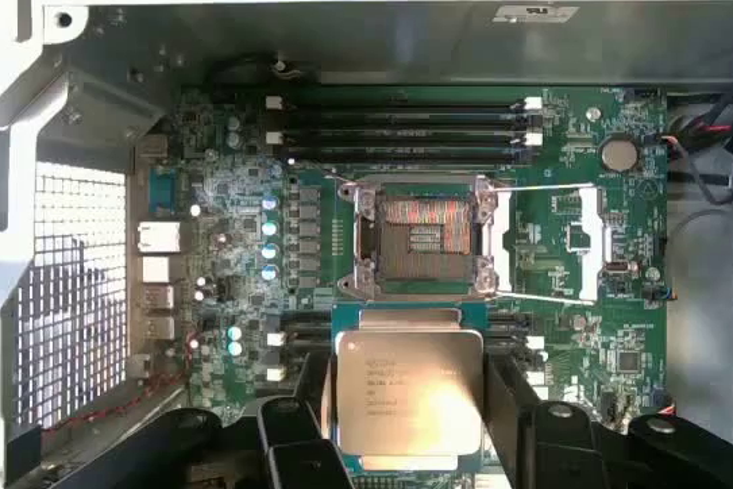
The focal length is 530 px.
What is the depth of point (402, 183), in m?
0.314
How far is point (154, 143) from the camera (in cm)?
29.9
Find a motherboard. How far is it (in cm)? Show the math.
Pixel: (393, 228)
Endpoints: (142, 294), (667, 298)
Size in the image = √((667 - 142)² + (298 - 294)²) = 525 px
Actual size ≈ 30.0 cm
Distance = focal length · actual size / size in the image = 530 · 30.0 / 525 = 30.3 cm
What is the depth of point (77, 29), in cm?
17.3
